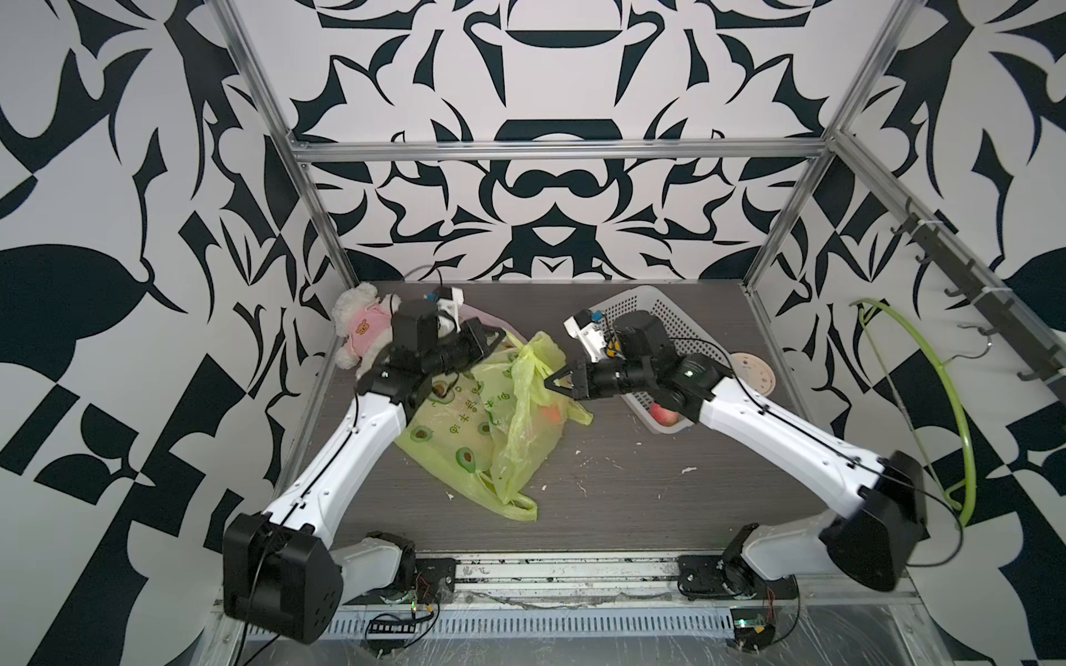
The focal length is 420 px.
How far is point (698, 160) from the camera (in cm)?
99.0
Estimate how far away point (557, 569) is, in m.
0.767
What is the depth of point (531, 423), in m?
0.715
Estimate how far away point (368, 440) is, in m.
0.495
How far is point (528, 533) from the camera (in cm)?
80.5
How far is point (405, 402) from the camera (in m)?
0.552
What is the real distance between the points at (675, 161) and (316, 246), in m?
0.929
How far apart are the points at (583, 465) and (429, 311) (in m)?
0.498
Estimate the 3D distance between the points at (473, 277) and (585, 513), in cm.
72.4
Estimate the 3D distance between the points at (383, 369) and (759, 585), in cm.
65.4
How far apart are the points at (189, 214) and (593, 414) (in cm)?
83.6
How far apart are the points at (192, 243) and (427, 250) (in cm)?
56.1
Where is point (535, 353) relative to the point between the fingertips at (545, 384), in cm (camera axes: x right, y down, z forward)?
-1.7, -5.2, 2.1
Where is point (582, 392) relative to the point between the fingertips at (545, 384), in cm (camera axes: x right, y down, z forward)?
5.3, -0.1, -9.0
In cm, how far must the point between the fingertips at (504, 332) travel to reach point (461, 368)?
10.5
